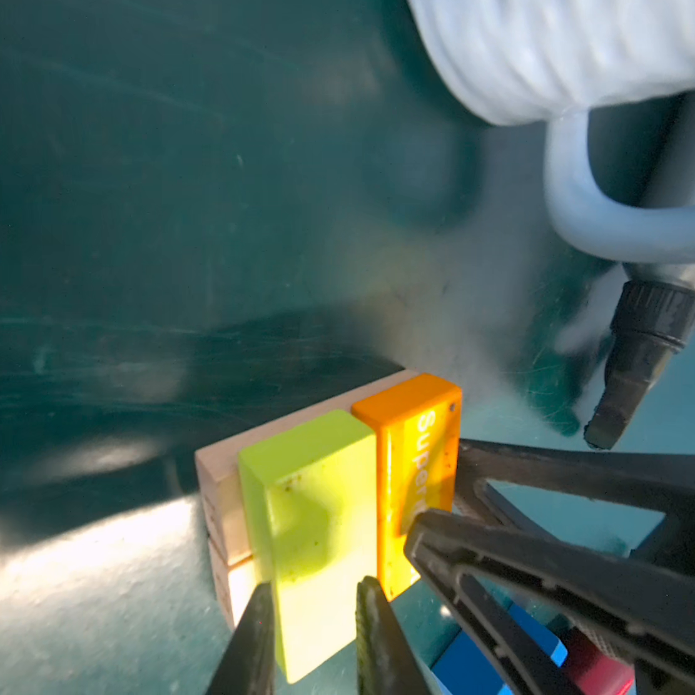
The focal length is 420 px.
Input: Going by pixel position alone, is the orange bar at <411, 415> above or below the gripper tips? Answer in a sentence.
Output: The orange bar at <411, 415> appears above the gripper tips in the image.
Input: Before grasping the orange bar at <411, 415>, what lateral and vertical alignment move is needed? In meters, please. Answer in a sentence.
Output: The move is 0.026 metres to the right and 0.028 metres up.
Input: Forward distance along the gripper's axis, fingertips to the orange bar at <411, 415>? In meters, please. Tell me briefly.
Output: Still 0.028 metres.
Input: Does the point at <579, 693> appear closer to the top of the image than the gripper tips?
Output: No.
